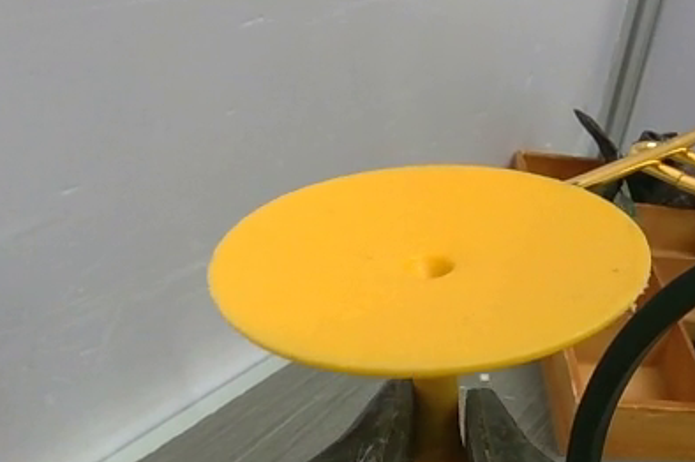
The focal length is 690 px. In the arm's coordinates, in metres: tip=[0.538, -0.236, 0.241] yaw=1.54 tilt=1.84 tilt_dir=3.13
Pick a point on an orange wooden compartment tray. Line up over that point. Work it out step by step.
Orange wooden compartment tray: pixel (671, 420)
Spot straight below the gripper: (435, 396)
Error right in the image ≈ 0.154 m
Error up in the image ≈ 0.193 m (measured parallel to the ground, though from here the point appears below the landing spot)
Image right, in the arm's axes = (cos(yaw), sin(yaw)) = (cos(1.54), sin(1.54)) = (0.031, 1.000)
Image up, in the arm's axes = (-sin(yaw), cos(yaw)) = (-1.000, 0.031)
Move = error right × image right + error up × image up = 0.154 × (0.031, 1.000) + 0.193 × (-1.000, 0.031) = (-0.188, 0.160) m
New position = tip + move = (0.538, -0.236) + (-0.188, 0.160) = (0.350, -0.076) m
Distance to move = √((-0.188)² + 0.160²) = 0.247 m
Lined up before the move (within 0.02 m)? 0.247 ≥ 0.02, so no
